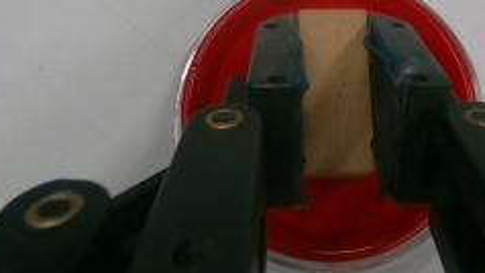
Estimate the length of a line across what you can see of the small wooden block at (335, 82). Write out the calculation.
Actual size ≈ 3.9 cm
Endpoints: (332, 10), (340, 179)
Size in pixels = √((340 − 332)² + (179 − 10)²) = 169 px
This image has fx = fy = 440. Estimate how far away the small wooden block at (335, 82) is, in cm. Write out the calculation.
Distance from the camera = focal length × actual size / size in pixels = 440 × 3.9 / 169 = 10.2 cm
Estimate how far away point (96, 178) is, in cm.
12.3
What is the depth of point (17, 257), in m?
0.052
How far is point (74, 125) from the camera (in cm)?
12.7
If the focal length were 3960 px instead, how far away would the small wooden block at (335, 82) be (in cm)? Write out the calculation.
Distance from the camera = focal length × actual size / size in pixels = 3960 × 3.9 / 169 = 91.4 cm
